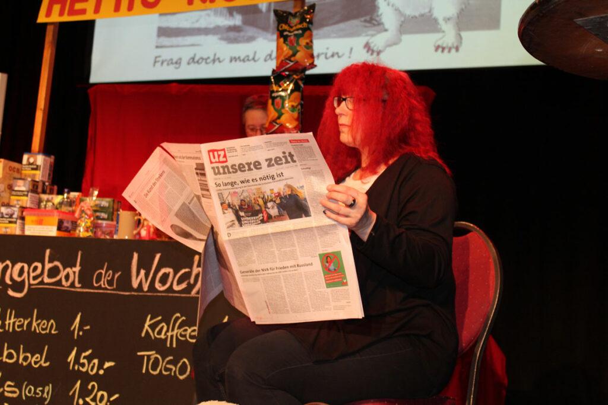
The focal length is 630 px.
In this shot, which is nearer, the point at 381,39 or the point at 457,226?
the point at 457,226

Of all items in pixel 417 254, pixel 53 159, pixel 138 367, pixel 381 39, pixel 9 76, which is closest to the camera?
pixel 417 254

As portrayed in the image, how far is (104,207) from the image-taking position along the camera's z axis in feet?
7.05

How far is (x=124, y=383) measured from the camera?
184 centimetres

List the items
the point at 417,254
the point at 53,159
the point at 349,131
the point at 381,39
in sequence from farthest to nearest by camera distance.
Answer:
the point at 381,39
the point at 53,159
the point at 349,131
the point at 417,254

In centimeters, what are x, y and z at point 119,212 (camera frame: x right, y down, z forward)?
(-64, 3, 217)

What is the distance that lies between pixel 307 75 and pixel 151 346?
227 centimetres

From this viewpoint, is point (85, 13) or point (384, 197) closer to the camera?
point (384, 197)

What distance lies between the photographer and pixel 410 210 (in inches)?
47.8

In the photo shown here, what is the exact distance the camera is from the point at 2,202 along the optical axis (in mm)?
2242

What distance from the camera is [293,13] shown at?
1.97m

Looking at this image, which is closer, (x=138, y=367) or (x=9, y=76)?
(x=138, y=367)

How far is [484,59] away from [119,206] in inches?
79.9

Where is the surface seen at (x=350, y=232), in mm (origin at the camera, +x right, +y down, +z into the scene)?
(87, 57, 1188)

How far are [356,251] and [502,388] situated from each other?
95 cm

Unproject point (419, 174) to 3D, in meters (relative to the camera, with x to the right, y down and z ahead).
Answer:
(0.23, -0.06, 1.27)

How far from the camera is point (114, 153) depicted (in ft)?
11.9

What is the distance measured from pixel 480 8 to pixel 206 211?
7.95ft

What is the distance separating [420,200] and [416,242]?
0.12 m

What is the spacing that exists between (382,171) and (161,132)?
248 centimetres

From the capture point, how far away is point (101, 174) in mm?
3645

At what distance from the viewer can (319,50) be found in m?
3.54

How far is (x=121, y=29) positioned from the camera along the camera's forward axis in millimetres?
4074
